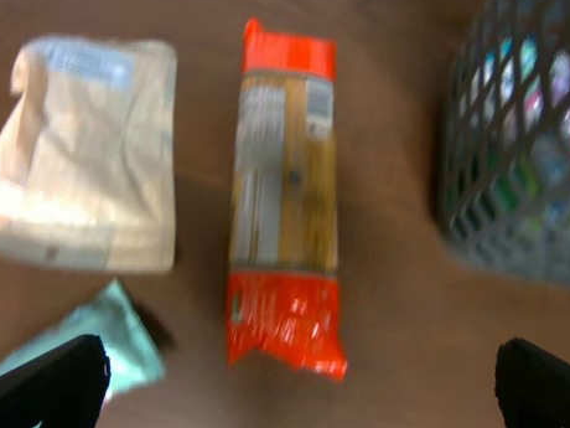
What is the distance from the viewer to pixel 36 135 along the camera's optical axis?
298 mm

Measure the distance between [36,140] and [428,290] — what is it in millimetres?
326

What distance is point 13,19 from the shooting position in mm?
394

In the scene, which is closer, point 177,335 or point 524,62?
point 524,62

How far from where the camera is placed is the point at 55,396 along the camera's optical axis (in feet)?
0.26

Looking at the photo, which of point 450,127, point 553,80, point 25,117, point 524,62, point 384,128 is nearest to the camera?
point 553,80

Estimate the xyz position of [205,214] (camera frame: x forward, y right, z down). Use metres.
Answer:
(0.340, -0.067, 0.000)

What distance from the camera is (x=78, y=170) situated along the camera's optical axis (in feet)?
1.00

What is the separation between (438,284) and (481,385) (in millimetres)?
84

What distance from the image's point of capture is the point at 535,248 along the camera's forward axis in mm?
246

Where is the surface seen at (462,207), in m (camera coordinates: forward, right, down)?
(0.284, 0.128, -0.004)

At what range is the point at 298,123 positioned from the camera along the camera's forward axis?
0.34 metres

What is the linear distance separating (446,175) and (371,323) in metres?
0.14

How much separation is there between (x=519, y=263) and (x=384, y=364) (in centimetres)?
12.5

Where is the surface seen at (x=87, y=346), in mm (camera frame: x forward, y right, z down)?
(91, -44, 30)

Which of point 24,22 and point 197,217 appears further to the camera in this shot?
point 24,22

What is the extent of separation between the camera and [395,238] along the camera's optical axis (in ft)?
1.15

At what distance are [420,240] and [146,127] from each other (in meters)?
0.26

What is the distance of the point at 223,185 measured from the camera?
1.153 ft

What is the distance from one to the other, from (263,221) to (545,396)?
244 mm

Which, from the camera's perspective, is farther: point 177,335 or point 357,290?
point 357,290

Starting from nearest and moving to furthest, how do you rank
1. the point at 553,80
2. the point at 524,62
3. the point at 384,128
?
the point at 553,80 < the point at 524,62 < the point at 384,128

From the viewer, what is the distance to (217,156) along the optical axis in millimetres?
361
